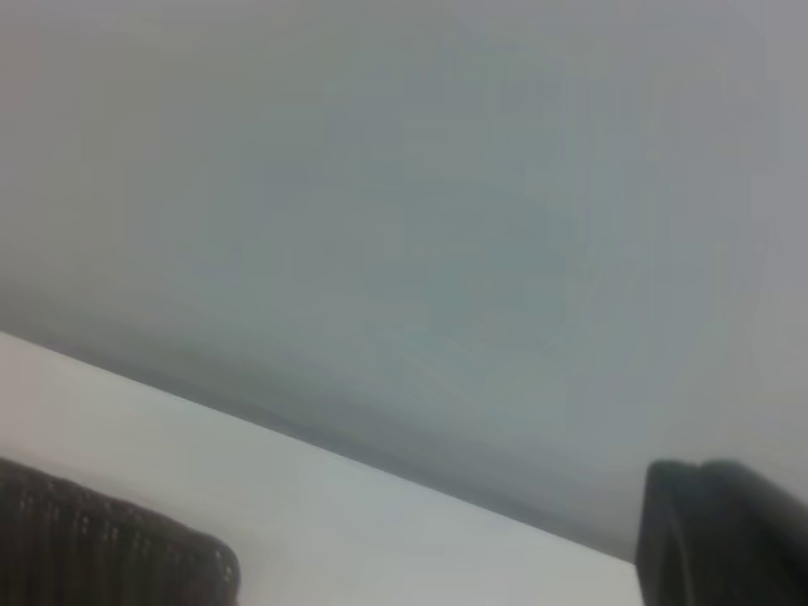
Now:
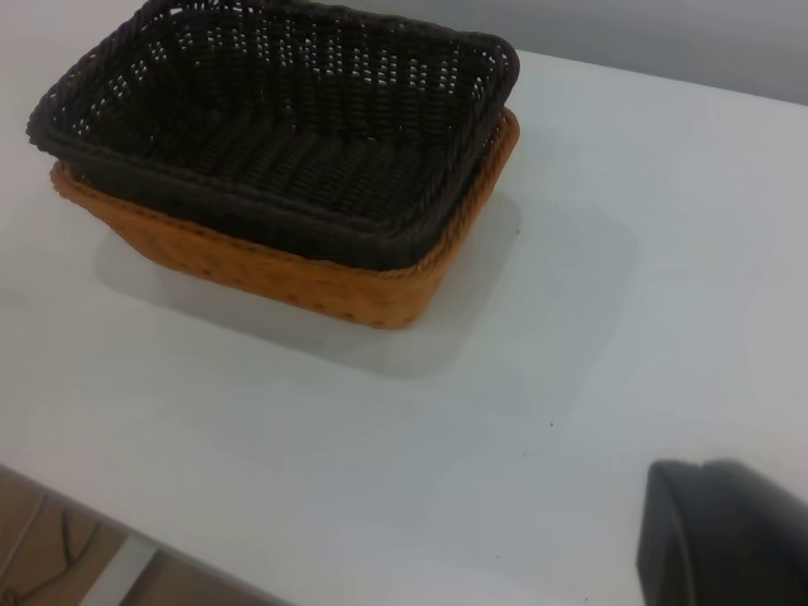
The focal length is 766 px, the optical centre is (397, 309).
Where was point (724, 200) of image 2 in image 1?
out of view
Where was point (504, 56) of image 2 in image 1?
[227, 569]
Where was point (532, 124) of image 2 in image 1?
[271, 541]
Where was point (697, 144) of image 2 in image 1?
[421, 578]
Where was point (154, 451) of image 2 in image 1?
out of view
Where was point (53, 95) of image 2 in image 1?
out of view
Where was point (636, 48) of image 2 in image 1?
[380, 433]
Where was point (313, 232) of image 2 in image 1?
out of view
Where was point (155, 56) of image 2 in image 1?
out of view
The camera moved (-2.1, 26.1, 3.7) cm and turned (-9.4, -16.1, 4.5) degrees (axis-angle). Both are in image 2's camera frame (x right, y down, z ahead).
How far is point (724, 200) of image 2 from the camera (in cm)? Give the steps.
Same point in image 1: out of view, so can't triangulate
Depth ≈ 61.2 cm
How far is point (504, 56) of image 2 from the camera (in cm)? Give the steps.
Same point in image 1: (227, 569)
Lens distortion: small
With the camera's turn undone = (227, 569) rotated by (9.4, 16.1, -4.5) degrees = (463, 435)
Parallax in y = 435 - 56 = 379 px
Pixels from centre = 435 - 309 = 126 px
Depth = (focal length × move down - pixels from centre × move ahead) / parallax = (766 × 26.1 - 126 × 3.7) / 379 = (19992.6 - 466.2) / 379 = 19526.4 / 379 = 51.5 cm
